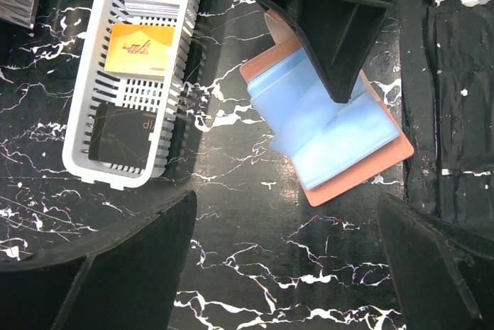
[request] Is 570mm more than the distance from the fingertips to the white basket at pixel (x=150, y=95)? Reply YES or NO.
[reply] YES
